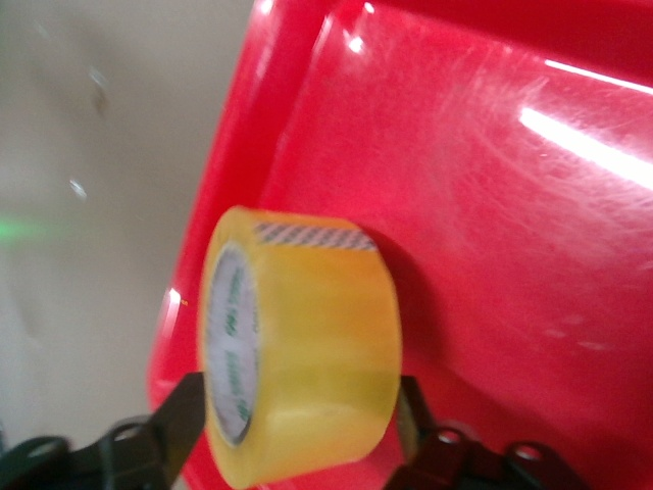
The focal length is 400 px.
Based on this photo, what's the distance between the surface at (454, 272) and the surface at (483, 133), in cm? Round it.
6
Please give distance of the surface at (470, 467) from the tray floor @ (490, 204). (in cm) Round it.
10
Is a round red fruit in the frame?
no
Checking: how far is the surface at (403, 253) from the surface at (149, 178), in cm? Round it.
25
Compare the depth of the tape and the surface at (73, 261); which is closer to the camera?
tape
